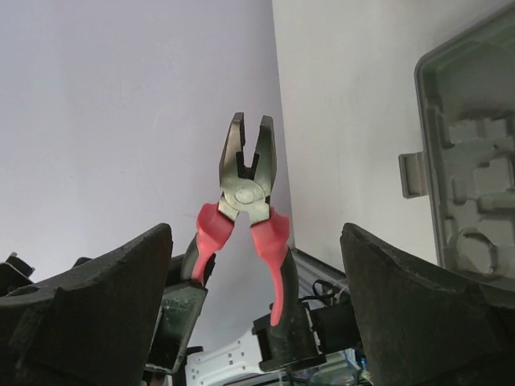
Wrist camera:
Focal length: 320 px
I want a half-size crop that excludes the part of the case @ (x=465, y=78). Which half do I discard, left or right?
right
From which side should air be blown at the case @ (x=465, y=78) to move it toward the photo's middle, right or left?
right
